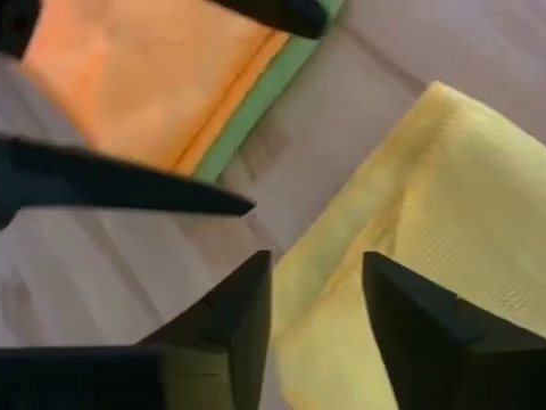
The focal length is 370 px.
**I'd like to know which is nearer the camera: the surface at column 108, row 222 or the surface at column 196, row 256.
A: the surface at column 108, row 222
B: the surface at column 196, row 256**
B: the surface at column 196, row 256

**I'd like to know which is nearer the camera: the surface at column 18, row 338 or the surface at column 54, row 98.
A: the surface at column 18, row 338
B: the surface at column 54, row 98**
B: the surface at column 54, row 98

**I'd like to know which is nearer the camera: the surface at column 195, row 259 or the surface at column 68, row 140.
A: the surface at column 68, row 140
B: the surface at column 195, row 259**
B: the surface at column 195, row 259

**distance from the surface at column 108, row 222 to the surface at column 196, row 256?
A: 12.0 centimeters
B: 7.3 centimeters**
B: 7.3 centimeters

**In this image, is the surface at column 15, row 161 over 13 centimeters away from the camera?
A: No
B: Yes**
A: No

